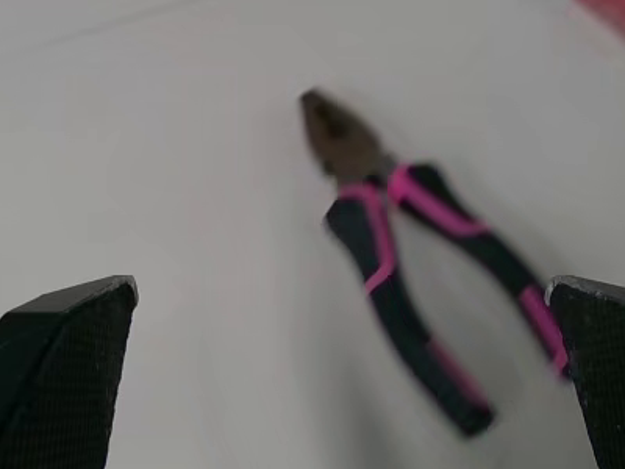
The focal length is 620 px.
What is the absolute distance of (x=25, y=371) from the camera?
0.208 ft

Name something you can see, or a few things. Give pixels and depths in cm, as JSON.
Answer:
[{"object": "pliers", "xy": [380, 257], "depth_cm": 21.0}]

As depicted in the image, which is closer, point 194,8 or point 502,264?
point 502,264

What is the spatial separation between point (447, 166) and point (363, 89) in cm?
5.6

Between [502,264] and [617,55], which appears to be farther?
[617,55]

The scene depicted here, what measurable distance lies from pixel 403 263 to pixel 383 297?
21 millimetres

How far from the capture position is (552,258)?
0.21 m

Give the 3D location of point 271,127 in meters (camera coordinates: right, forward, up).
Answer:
(-0.018, 0.266, 0.047)

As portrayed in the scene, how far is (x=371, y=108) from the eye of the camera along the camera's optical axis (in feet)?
0.87

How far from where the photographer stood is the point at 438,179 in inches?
8.79

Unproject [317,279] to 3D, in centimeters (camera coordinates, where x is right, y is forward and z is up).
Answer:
(0.2, 22.1, -1.6)

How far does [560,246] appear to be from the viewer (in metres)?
0.22

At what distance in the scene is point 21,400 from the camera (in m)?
0.06

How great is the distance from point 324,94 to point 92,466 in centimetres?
21.0

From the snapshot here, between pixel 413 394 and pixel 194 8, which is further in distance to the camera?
pixel 194 8

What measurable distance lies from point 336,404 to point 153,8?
248 millimetres

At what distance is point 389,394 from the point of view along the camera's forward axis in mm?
195

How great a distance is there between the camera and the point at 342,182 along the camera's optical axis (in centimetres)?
23.4
